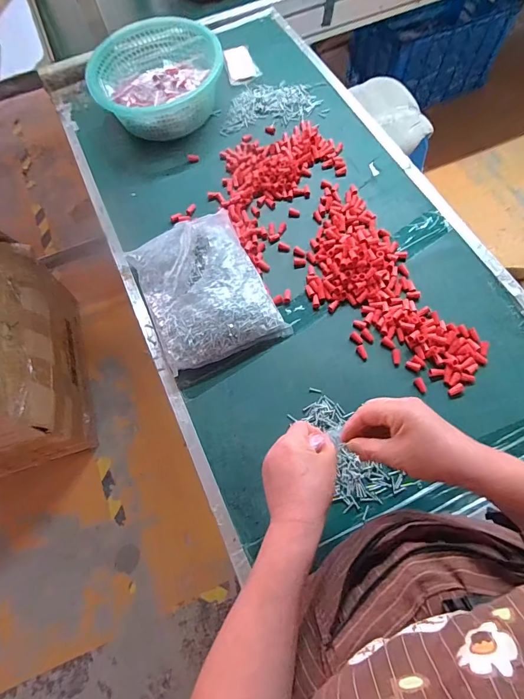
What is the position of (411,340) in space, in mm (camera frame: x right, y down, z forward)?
(242, -15, 617)

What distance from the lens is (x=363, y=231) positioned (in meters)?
0.702

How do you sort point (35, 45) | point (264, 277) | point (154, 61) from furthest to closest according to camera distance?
point (35, 45) > point (154, 61) > point (264, 277)

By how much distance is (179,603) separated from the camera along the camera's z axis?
1.160 metres

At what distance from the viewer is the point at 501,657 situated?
186 mm

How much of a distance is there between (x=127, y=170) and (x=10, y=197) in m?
1.374

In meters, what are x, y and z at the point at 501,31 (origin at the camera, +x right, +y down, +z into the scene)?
(1.062, -1.411, 1.693)

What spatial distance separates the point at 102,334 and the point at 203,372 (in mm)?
1022

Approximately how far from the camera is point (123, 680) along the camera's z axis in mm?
1095

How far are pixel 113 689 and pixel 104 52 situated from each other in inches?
63.89

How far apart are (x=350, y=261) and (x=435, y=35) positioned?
164.2 cm

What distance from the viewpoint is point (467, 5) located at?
64.22 inches

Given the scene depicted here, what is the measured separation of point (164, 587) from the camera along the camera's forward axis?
3.865 feet

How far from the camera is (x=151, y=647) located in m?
1.121

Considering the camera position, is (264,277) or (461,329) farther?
(264,277)

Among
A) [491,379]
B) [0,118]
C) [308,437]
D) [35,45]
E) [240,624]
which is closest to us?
[240,624]

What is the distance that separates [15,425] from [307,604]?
0.911m

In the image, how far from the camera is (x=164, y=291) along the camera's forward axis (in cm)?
64.9

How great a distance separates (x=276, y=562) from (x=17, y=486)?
1.305 m

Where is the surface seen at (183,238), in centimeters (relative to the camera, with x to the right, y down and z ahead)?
(-13.2, -18.6, 63.7)

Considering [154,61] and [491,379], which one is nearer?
[491,379]

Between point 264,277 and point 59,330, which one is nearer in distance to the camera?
point 264,277

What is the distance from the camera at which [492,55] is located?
1.778 metres
